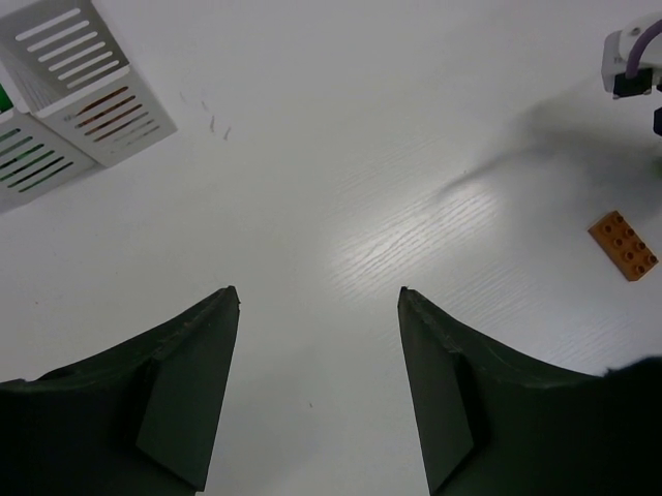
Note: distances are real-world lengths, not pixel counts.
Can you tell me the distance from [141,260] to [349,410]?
227mm

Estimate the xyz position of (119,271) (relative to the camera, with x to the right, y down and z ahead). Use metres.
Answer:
(-0.192, 0.020, 0.358)

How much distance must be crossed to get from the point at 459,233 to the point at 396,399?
16.3 cm

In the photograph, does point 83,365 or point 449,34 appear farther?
point 449,34

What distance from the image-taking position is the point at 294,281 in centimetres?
36.6

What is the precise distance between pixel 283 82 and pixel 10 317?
324 mm

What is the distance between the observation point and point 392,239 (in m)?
0.38

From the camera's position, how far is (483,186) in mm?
393

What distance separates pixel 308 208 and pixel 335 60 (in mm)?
156

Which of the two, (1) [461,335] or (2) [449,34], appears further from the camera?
(2) [449,34]

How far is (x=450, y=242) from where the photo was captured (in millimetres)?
382

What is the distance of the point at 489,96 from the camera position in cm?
41.0

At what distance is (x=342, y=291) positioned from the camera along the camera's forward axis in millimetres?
368

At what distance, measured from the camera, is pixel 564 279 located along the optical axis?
0.38 m

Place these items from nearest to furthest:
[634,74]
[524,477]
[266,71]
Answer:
[524,477], [634,74], [266,71]

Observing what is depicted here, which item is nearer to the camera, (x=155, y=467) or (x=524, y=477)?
(x=524, y=477)

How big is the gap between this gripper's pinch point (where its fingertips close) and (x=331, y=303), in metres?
0.22

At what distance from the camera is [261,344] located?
35.6cm

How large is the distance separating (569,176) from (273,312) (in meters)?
0.32

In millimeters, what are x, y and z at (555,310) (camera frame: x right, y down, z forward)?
(207, 58, 378)

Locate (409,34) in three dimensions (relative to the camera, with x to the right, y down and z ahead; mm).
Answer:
(76, -221, 415)

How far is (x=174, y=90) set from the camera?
1.277ft

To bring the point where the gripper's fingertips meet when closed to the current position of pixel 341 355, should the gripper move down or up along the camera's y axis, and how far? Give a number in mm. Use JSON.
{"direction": "down", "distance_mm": 77}

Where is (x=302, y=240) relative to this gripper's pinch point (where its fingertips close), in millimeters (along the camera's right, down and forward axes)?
(-23, -26, 224)

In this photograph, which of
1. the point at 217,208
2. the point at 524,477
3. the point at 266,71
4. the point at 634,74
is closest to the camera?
the point at 524,477

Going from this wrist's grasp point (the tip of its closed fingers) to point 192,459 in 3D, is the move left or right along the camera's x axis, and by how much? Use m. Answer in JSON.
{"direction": "left", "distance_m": 0.030}

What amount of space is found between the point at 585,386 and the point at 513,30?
0.48 metres
